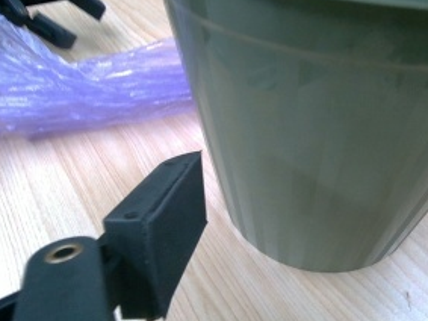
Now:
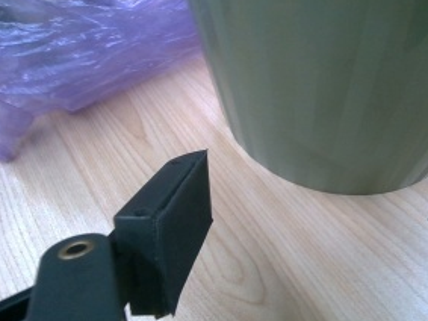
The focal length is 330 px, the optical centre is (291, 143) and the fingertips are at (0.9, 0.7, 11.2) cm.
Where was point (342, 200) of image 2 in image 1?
[315, 277]
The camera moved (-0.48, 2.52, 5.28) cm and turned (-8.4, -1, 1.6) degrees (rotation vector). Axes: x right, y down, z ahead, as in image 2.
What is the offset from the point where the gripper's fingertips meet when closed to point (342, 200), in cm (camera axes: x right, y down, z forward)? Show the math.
Match in image 1: (315, 277)
Lens distortion: small
With the camera's turn undone = (315, 277) rotated by (8.4, 1, -1.6) degrees = (322, 223)
Disparity in y = 223 − 200 = 23 px
Pixels from centre = 223 − 143 = 80 px
Depth = (focal length × move down − pixels from centre × move ahead) / disparity = (330 × 2.52 − 80 × 5.28) / 23 = (831.6 − 422.4) / 23 = 409.2 / 23 = 17.8 cm
Right of the camera = (x − centre x) × depth / focal length = (342 − 291) × 17.8 / 330 = 2.8 cm
Down from the camera = (y − centre y) × depth / focal length = (200 − 143) × 17.8 / 330 = 3.1 cm
From the fingertips = (right, down, depth) − fingertips = (2.8, 3.1, 17.8) − (0.9, 0.7, 11.2) = (1.9, 2.4, 6.6) cm
Between the fingers? no
